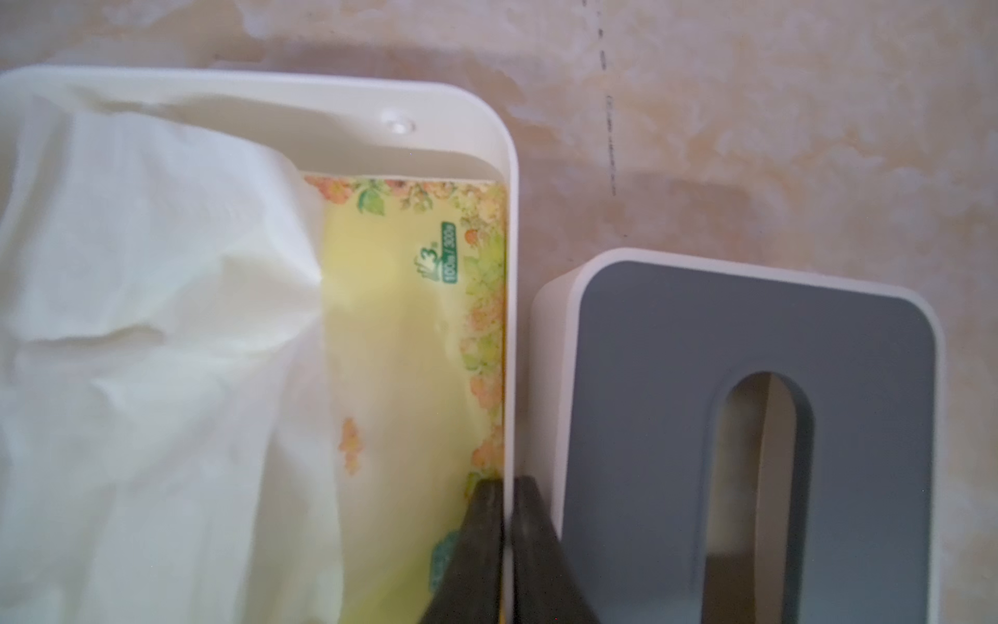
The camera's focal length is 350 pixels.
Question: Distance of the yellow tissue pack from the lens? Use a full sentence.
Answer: From the look of it, the yellow tissue pack is 9.1 centimeters from the camera.

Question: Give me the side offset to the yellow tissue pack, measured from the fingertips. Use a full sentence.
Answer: The lateral move that lines the hand up with the yellow tissue pack is 2.3 centimeters to the left.

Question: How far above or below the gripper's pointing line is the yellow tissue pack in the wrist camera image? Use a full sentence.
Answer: The tool-frame vertical offset from the gripper line to the yellow tissue pack comes out to 6.1 centimeters up.

